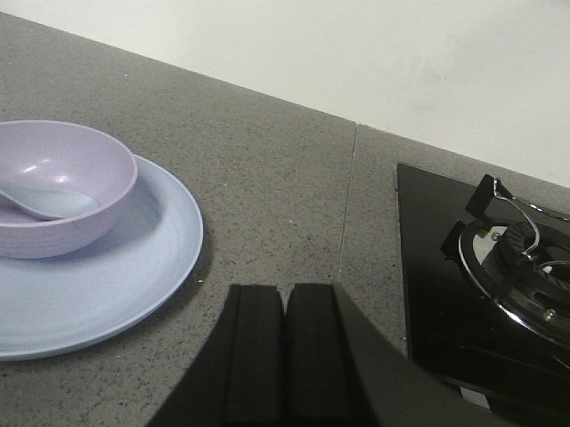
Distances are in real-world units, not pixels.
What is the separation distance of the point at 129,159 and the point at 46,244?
0.307ft

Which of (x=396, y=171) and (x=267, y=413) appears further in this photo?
(x=396, y=171)

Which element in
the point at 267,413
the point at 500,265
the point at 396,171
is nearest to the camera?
the point at 267,413

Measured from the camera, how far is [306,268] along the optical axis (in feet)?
1.258

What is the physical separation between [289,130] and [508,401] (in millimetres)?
399

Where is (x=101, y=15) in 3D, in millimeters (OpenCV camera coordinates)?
(-271, -275, 664)

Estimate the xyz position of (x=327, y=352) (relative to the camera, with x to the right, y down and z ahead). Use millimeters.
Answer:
(8, 30, 85)

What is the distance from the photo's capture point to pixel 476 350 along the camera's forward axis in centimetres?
34.7

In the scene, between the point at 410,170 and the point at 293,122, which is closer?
the point at 410,170

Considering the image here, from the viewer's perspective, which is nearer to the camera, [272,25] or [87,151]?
[87,151]

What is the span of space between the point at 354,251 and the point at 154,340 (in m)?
0.204

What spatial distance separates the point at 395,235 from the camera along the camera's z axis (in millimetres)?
460

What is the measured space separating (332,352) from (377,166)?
50.7 cm

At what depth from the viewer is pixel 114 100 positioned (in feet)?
1.787

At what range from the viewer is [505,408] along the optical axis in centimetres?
30.8

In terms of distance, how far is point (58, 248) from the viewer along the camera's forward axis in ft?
0.965

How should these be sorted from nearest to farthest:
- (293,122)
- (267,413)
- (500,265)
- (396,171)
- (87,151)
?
(267,413) < (87,151) < (500,265) < (396,171) < (293,122)

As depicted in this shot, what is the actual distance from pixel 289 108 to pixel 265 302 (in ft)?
1.893

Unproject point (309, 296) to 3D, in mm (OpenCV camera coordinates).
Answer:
(6, 23, 104)

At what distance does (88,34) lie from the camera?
2.240 ft

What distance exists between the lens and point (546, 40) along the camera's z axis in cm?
57.1

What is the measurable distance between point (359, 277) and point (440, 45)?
37.4 cm

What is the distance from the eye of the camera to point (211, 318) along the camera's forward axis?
31.5 cm
